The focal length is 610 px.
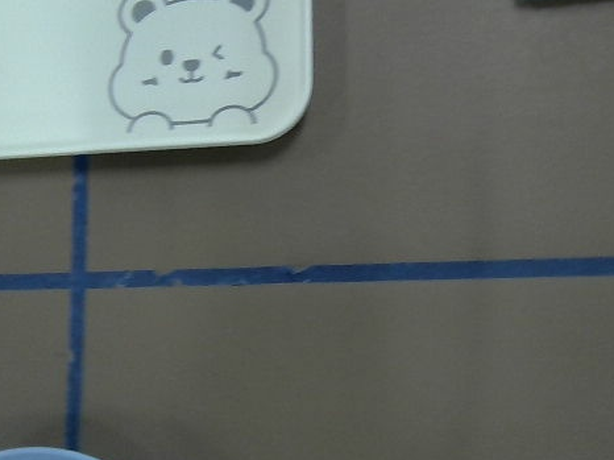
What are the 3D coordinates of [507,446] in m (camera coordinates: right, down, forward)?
(0.108, 0.116, 0.326)

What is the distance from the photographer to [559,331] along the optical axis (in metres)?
0.329

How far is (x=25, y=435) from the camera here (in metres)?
0.357

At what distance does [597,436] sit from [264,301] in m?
0.193

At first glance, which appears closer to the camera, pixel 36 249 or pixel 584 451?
pixel 584 451

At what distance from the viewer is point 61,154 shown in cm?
37.2

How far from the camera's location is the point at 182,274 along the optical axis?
1.169 feet

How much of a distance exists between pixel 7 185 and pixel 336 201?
0.204m

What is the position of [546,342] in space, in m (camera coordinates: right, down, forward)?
(0.129, 0.061, 0.329)

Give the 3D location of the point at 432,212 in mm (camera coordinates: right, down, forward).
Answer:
(71, -10, 344)

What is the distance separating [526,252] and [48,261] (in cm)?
27.9

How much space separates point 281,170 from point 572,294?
0.176 metres

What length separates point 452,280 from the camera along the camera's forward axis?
1.109ft

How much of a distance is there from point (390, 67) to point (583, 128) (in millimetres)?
112

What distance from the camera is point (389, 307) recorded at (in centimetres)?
34.1

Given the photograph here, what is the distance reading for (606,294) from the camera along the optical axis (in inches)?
12.91

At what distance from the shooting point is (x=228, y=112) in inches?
13.95

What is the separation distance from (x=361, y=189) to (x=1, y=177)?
0.728 feet

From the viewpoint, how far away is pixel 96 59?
371 mm

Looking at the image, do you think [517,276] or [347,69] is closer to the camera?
[517,276]
